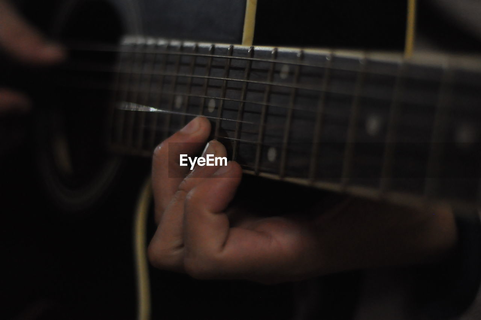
1. How much distance separates the camera from the fret near (439,133)?
[A] 3.2 inches [B] 6.6 inches [C] 0.7 inches [D] 1.5 inches
B
2. does the camera sit more than 20 inches from the surface at (278,96)
[A] Yes [B] No
B
3. Which one's further back, the surface at (450,255) or the surface at (341,136)?
[A] the surface at (450,255) [B] the surface at (341,136)
A
4. How far is the fret near (439,133) located from the surface at (278,96)?
[A] 1.8 inches [B] 2.7 inches
B
5. Estimate, in the real 3D scene, the distance from the surface at (341,136) to the surface at (450,255).
[A] 8.7 inches [B] 4.5 inches [C] 17.0 inches
B
6. Determine whether the surface at (205,268) is positioned at a distance of less than 3.4 inches from the camera.
[A] Yes [B] No
B
